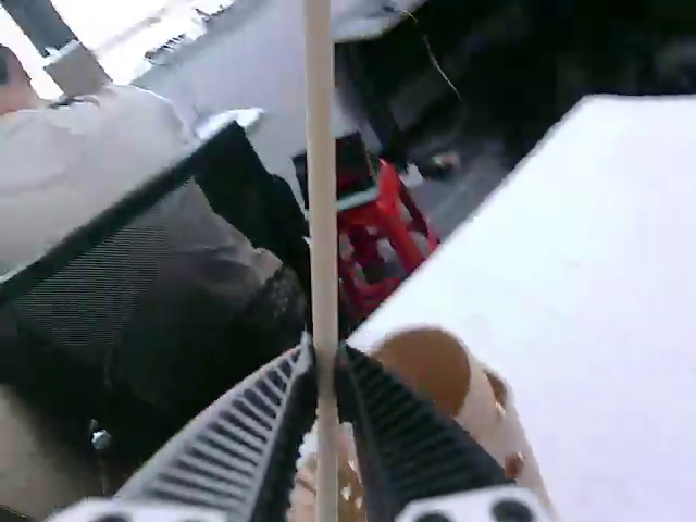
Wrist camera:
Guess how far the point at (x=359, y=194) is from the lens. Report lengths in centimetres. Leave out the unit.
163

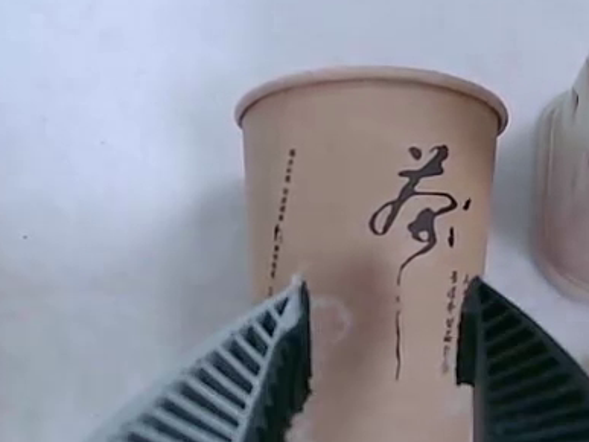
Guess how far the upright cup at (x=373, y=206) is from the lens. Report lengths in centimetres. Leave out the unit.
14

